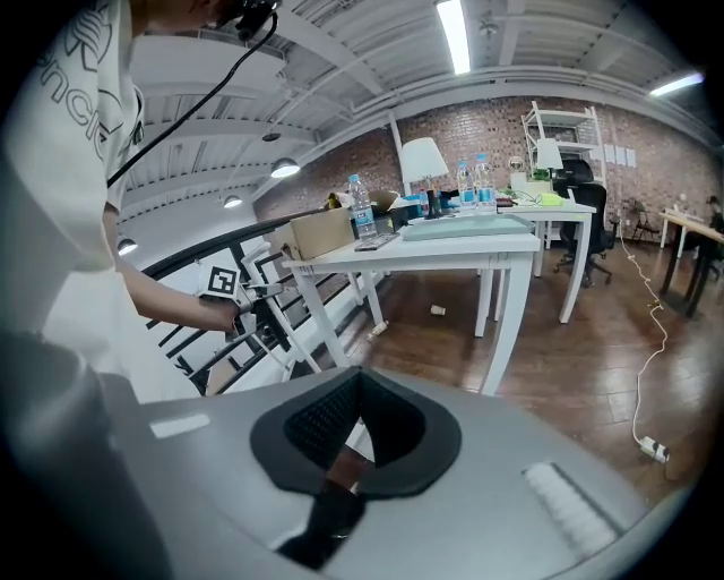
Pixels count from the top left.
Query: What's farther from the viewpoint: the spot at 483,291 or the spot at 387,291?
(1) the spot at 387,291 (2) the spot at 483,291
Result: 1
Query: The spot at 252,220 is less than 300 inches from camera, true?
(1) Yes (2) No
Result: 1
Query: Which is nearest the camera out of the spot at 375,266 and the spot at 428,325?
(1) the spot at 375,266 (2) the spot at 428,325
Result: 1
